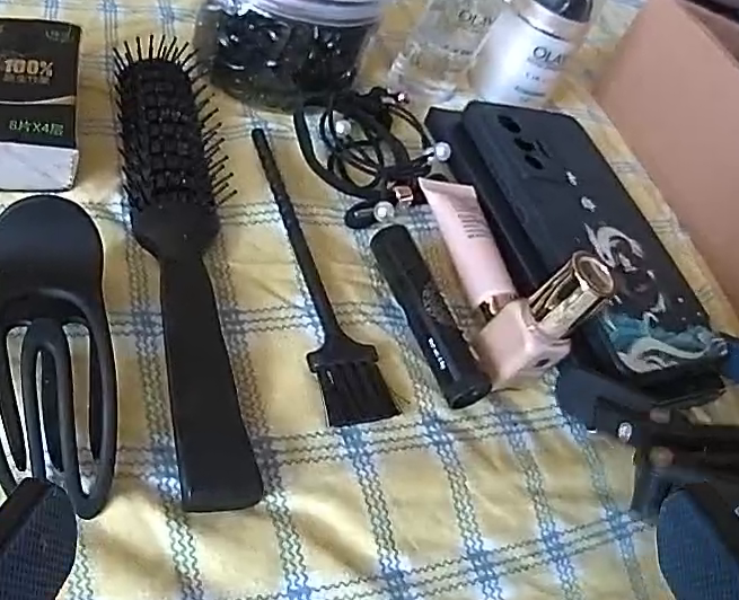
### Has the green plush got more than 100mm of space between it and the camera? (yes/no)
No green plush in view, so I can't say.

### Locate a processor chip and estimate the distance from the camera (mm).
I can't find the processor chip in this picture.

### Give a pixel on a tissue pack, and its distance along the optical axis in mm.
(7, 105), 208mm

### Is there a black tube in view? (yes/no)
yes

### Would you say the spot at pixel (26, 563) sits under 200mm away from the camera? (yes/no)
yes

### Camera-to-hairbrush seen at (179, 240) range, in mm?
227mm from the camera.

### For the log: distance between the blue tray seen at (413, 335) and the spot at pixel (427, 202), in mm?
I don't see a blue tray.

